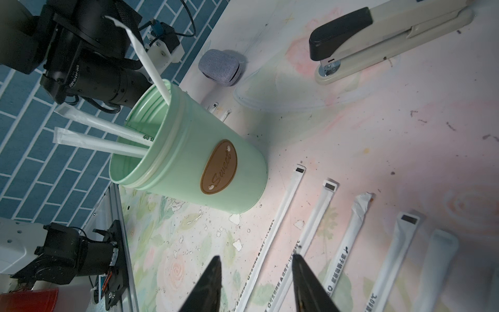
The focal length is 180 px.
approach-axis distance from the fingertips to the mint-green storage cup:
0.085 metres
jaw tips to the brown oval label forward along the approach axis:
0.098 metres
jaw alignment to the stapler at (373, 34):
0.132 metres right / 0.119 metres up
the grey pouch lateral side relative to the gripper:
left
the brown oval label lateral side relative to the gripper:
left
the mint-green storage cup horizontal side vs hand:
left
